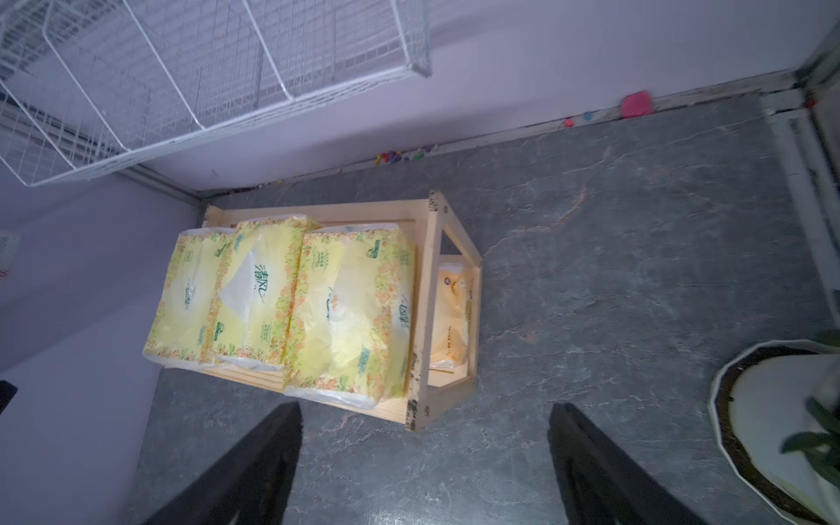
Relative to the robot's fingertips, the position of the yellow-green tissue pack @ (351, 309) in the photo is higher.
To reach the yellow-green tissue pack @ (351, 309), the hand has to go left.
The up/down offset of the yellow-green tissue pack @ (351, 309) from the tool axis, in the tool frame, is 4.2 cm down.
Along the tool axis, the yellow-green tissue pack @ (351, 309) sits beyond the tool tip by 11.8 cm.
